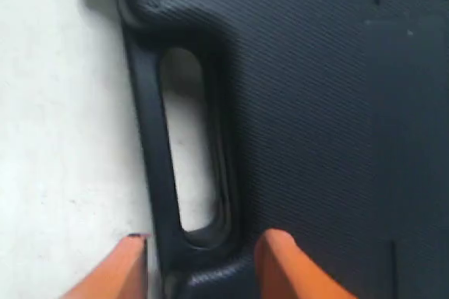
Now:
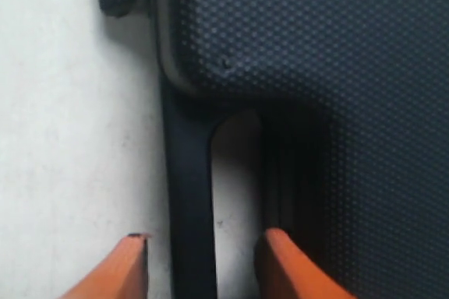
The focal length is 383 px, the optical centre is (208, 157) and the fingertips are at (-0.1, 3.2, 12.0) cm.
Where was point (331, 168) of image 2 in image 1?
[232, 86]
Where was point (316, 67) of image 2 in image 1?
[211, 5]
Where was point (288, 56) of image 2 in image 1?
out of view
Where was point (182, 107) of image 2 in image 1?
[138, 44]
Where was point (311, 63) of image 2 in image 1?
[207, 3]
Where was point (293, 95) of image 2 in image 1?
[199, 24]
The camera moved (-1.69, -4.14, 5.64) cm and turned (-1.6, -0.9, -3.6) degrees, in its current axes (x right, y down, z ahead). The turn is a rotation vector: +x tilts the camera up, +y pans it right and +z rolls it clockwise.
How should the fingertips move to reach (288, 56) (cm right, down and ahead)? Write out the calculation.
In image 1: out of view, so can't triangulate
Depth by eye ≈ 10.0 cm
Right of the camera = (x - centre x) × depth / focal length = (288 - 208) × 10.0 / 383 = 2.1 cm
Down from the camera = (y - centre y) × depth / focal length = (56 - 157) × 10.0 / 383 = -2.6 cm
From the fingertips = (right, down, depth) - fingertips = (2.1, -2.6, 10.0) - (-0.1, 3.2, 12.0) = (2.2, -5.8, -2.0) cm
Between the fingers? no
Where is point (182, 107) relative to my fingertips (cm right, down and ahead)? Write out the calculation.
In image 1: (138, 44)
Lens distortion: small
Without the rotation = (138, 44) rotated by (1.6, 0.9, 3.6) degrees = (151, 29)
Parallax in y = 29 - 107 = -78 px
Pixels from centre = 29 - 157 = -128 px
Depth = (focal length × move down - pixels from centre × move ahead) / parallax = (383 × (-4.14) - (-128) × 5.64) / (-78) = (-1585.62 - (-721.92)) / (-78) = -863.7 / (-78) = 11.1 cm
Right of the camera = (x - centre x) × depth / focal length = (182 - 208) × 11.1 / 383 = -0.8 cm
Down from the camera = (y - centre y) × depth / focal length = (107 - 157) × 11.1 / 383 = -1.4 cm
From the fingertips = (right, down, depth) - fingertips = (-0.8, -1.4, 11.1) - (-0.1, 3.2, 12.0) = (-0.7, -4.6, -0.9) cm
Between the fingers? no
